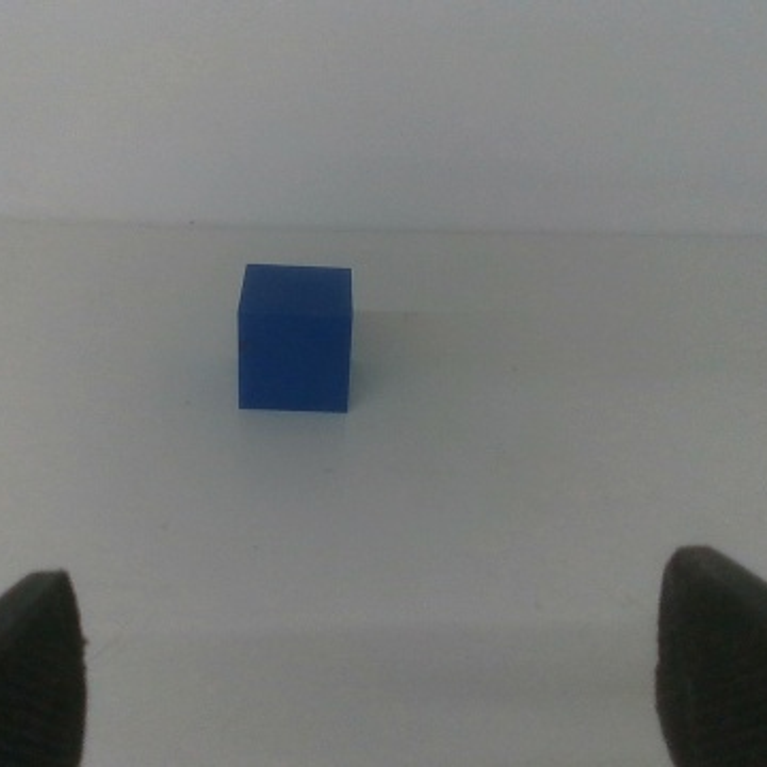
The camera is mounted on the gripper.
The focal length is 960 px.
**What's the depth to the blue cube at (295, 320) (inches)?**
~16.1in

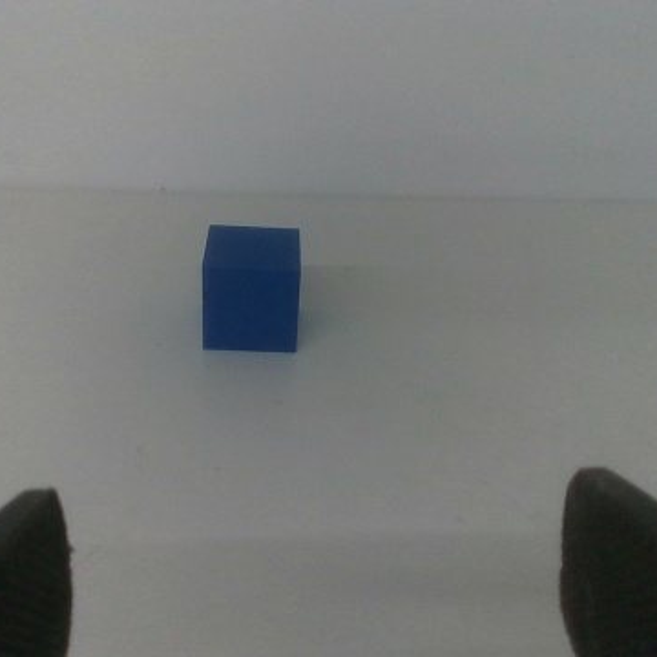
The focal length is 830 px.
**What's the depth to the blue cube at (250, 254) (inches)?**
~16.7in

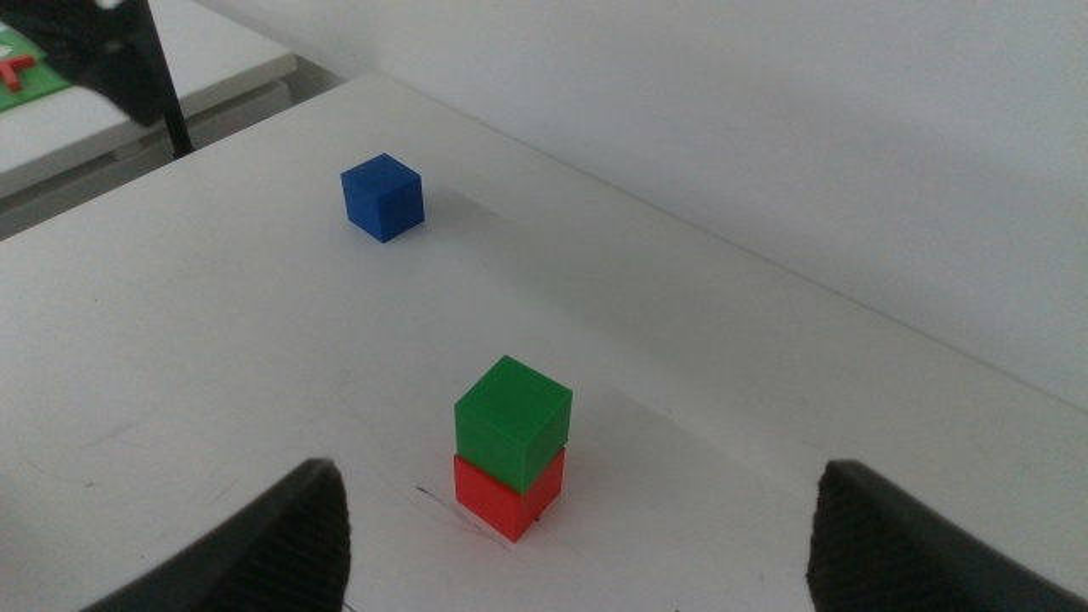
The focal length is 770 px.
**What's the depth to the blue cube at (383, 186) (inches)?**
~25.7in

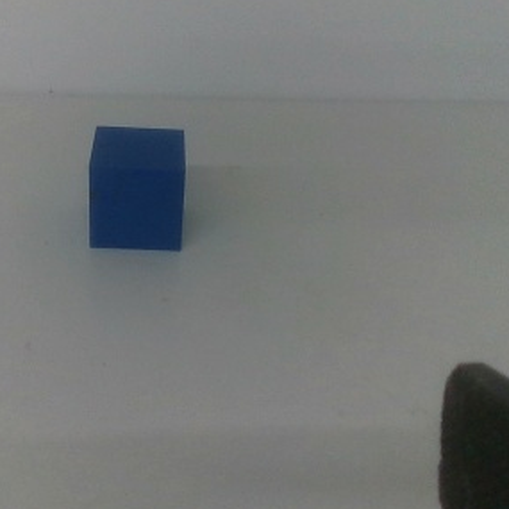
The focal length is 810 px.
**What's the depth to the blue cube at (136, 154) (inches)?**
~16.7in

